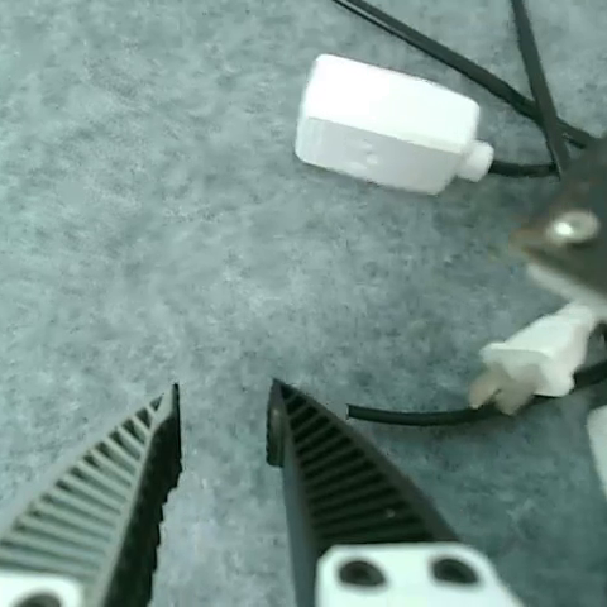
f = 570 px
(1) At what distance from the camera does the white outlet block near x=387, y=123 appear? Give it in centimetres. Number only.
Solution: 14.7
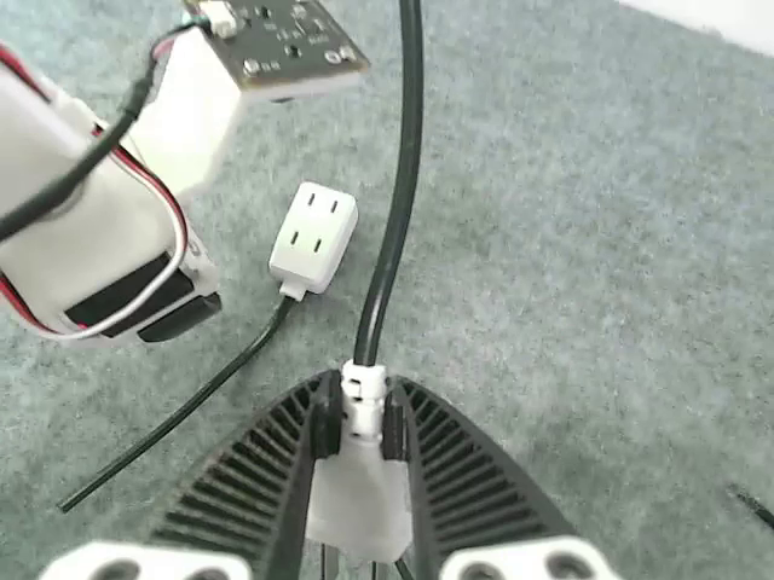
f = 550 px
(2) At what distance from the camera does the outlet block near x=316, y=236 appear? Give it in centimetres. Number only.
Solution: 27.3
